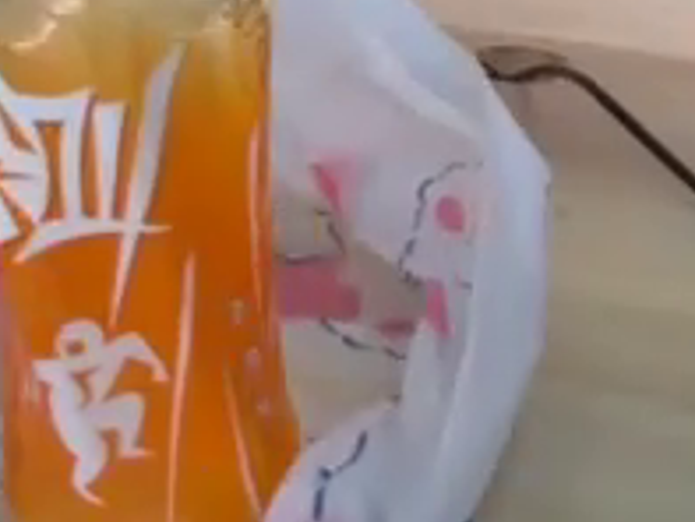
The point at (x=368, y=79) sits thirty-seven centimetres from the camera.
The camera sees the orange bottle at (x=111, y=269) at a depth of twenty-two centimetres.
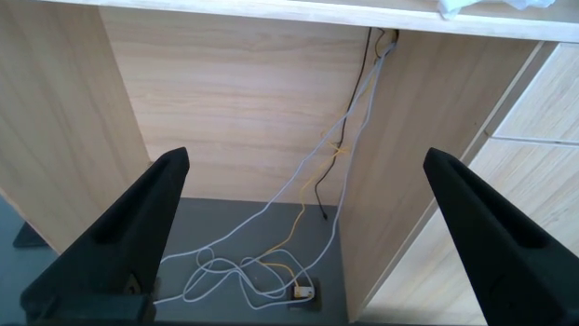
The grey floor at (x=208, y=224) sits one hundred twenty-one centimetres from the camera.
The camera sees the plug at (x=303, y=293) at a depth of one hundred six centimetres.
